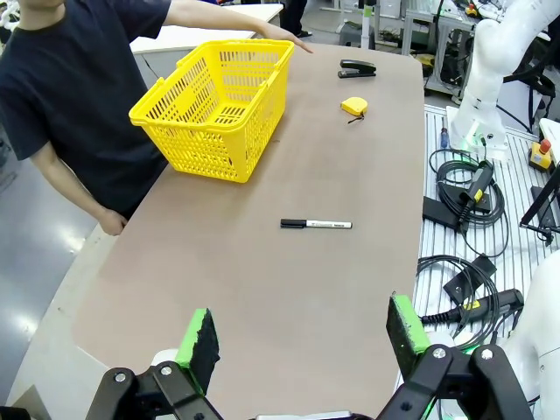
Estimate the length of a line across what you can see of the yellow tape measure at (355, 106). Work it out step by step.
Actual size ~ 6.8 cm
Edges: (341, 106), (367, 106)
Size in the image = 367 - 341 = 26 px
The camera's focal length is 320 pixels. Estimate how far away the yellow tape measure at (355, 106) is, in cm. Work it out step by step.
Depth = focal length * actual size / size in the image = 320 * 6.8 / 26 = 83.7 cm
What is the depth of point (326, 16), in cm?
358.0
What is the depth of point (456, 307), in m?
0.604
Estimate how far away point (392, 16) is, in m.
3.125
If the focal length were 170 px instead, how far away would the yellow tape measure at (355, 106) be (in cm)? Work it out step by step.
Depth = focal length * actual size / size in the image = 170 * 6.8 / 26 = 44.5 cm
